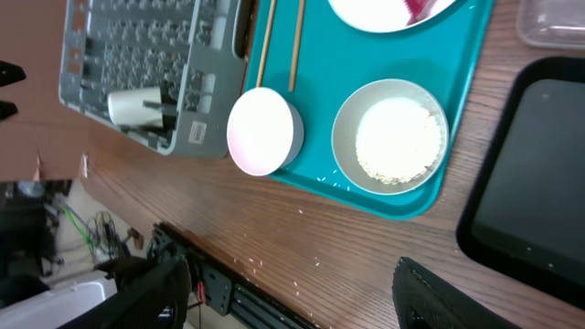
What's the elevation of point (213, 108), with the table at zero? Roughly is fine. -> 45 millimeters
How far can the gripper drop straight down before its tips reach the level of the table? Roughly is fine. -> 274 millimeters
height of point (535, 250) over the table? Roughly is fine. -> 0 millimeters
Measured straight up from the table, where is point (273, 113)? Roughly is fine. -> 29 millimeters
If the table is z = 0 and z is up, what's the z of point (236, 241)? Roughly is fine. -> 0 millimeters
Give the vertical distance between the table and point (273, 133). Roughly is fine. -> 21 millimeters
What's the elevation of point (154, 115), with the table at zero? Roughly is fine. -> 64 millimeters
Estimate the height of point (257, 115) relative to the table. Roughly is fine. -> 36 millimeters
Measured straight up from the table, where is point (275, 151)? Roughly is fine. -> 18 millimeters
